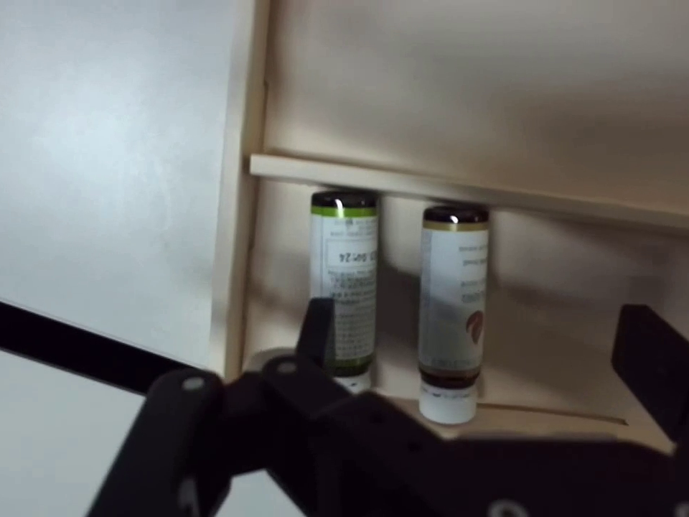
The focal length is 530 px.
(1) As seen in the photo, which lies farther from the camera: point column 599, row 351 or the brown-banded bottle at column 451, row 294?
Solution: Point column 599, row 351
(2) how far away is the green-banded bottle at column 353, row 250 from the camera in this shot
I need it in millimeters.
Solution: 182 millimeters
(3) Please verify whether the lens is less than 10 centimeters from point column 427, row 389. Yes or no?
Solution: No
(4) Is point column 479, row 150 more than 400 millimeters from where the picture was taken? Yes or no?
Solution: No
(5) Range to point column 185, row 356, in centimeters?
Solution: 21.6 centimeters
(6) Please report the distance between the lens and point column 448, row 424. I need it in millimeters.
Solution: 200 millimeters
